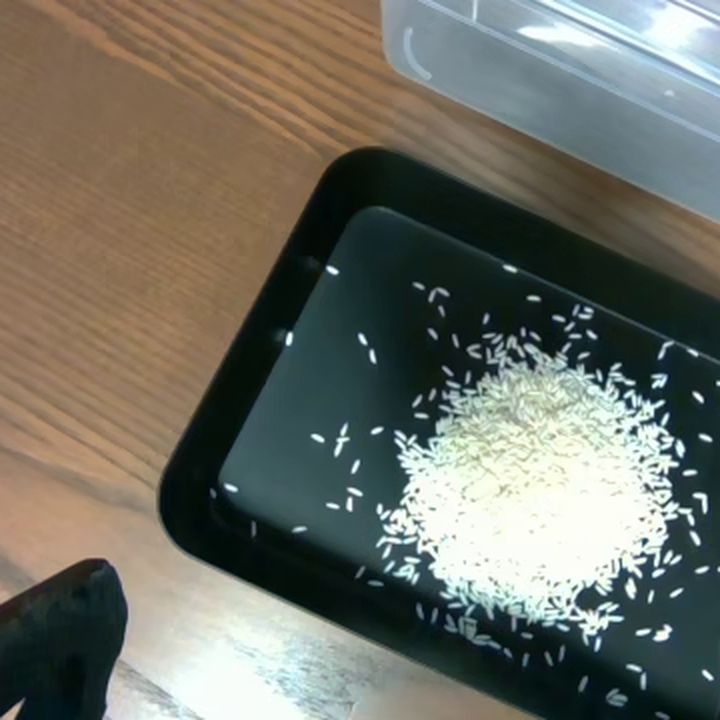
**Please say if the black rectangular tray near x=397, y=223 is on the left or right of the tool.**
left

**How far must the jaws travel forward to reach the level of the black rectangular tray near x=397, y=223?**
243 mm

